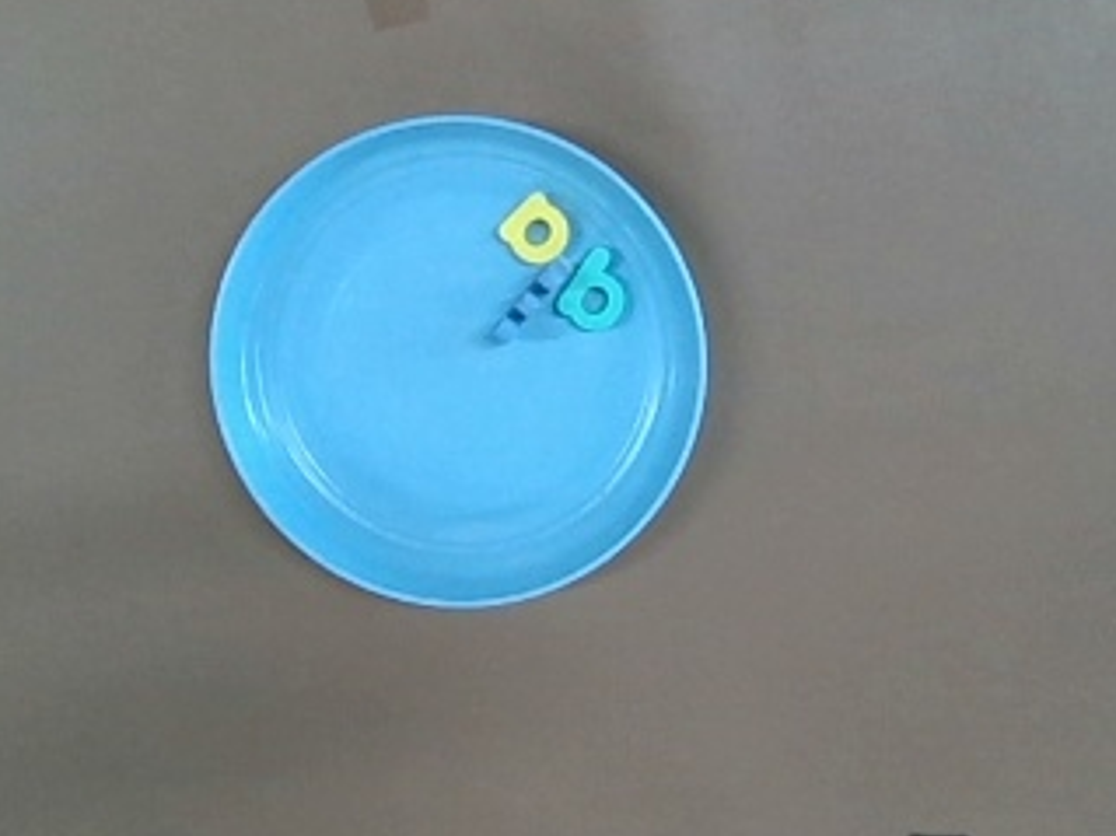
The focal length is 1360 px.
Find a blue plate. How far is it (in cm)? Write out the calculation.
Pixel: (449, 463)
Edge pixels: (211, 362), (704, 362)
Size in pixels = 704 - 211 = 493 px
Actual size: about 19.7 cm
Distance = focal length * actual size / size in pixels = 1360 * 19.7 / 493 = 54.3 cm
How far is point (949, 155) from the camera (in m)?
0.555
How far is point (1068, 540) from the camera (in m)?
0.573
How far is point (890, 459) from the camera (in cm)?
56.9
